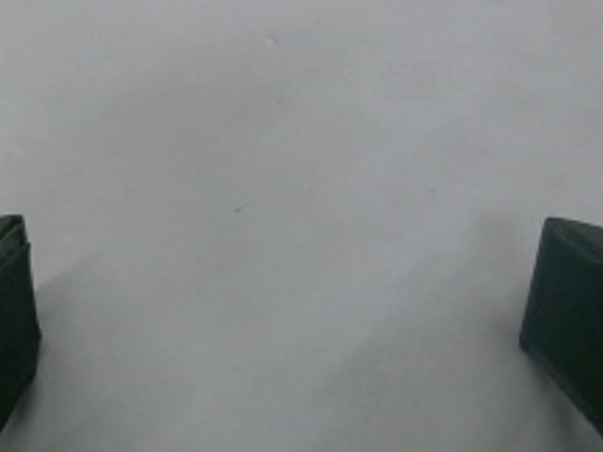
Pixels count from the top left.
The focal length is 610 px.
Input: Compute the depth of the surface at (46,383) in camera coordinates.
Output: 9.3cm
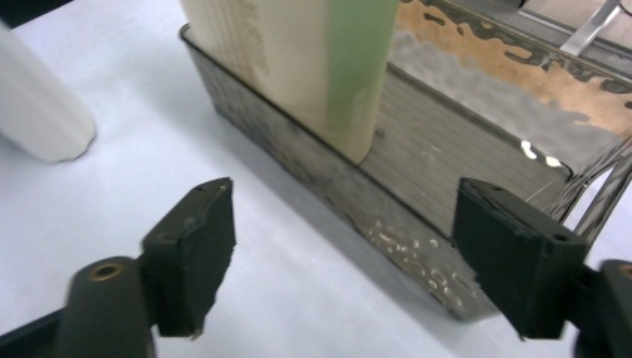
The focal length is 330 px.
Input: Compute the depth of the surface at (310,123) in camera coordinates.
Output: 18.6cm
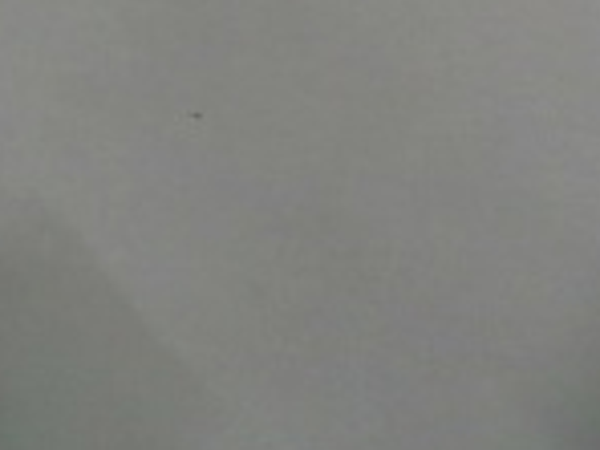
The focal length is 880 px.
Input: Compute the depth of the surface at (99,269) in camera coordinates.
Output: 10.1cm
